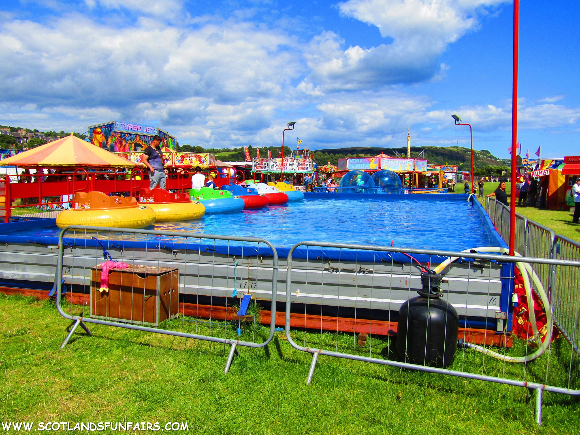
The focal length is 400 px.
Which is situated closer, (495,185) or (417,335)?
(417,335)

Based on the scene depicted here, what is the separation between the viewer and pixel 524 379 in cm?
329

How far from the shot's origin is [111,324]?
155 inches

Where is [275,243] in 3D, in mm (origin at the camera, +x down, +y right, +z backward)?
(544, -301, -8305)

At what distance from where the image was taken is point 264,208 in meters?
17.6

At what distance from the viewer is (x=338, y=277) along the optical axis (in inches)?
170

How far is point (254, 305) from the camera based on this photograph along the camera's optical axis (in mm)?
4582

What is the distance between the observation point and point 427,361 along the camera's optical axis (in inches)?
139

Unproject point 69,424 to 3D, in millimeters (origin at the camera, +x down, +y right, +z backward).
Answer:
(1431, -1523, -2727)

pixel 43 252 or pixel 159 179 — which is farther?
pixel 159 179

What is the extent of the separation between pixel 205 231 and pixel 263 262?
207 inches

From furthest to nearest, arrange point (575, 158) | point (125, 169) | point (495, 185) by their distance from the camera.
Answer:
point (495, 185) → point (125, 169) → point (575, 158)

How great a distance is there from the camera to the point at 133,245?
5.16 meters

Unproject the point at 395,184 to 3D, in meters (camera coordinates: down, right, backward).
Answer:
(-2.87, 9.13, -34.12)

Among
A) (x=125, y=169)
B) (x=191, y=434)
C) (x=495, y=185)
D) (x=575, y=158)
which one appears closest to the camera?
(x=191, y=434)

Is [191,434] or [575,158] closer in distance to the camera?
[191,434]

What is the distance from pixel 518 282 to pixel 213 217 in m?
10.2

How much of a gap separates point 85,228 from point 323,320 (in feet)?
9.08

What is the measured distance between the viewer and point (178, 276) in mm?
4855

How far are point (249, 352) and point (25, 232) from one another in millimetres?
6280

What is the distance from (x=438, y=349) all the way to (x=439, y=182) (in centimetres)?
4498

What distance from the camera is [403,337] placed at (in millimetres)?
3588

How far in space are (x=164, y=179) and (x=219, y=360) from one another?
27.8ft
